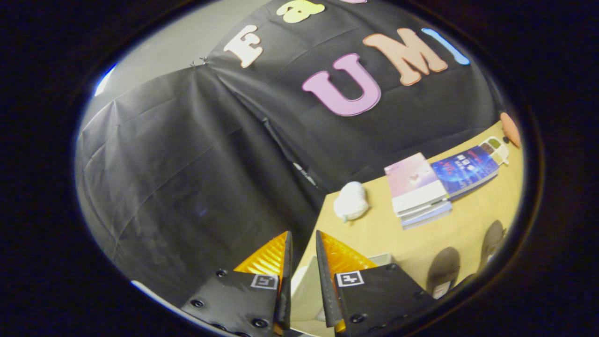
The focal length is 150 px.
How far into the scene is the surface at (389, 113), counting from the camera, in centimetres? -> 56.3
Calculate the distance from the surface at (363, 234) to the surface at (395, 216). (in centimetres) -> 13.1
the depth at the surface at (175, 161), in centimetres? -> 50.3
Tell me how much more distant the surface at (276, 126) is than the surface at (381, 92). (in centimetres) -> 28.9
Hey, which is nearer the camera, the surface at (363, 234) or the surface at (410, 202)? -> surface at (410, 202)
